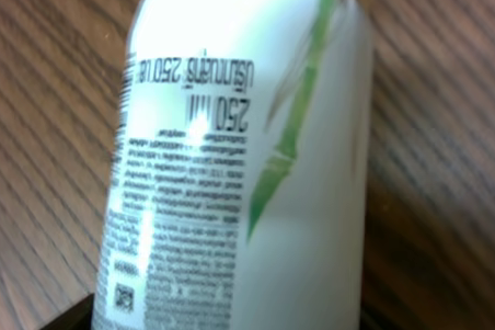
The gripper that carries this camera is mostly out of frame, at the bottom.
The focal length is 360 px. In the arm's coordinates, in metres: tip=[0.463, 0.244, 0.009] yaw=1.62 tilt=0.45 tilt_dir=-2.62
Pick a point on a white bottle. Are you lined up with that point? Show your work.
White bottle: at (228, 294)
Going straight down, the gripper lands at: (220, 314)
Gap right in the image ≈ 0.009 m
Gap up in the image ≈ 0.018 m
Image right, in the arm's axes = (cos(yaw), sin(yaw)) = (cos(1.62), sin(1.62)) = (-0.049, 0.999)
Image up, in the arm's axes = (-sin(yaw), cos(yaw)) = (-0.999, -0.049)
Move = gap right * image right + gap up * image up = 0.009 * (-0.049, 0.999) + 0.018 * (-0.999, -0.049) = (-0.018, 0.008) m
New position = tip + move = (0.463, 0.244) + (-0.018, 0.008) = (0.445, 0.252) m
Length of the move = sqrt((-0.018)^2 + 0.008^2) = 0.01970 m
Lined up (within 0.02 m)? 0.01970 < 0.02, so yes
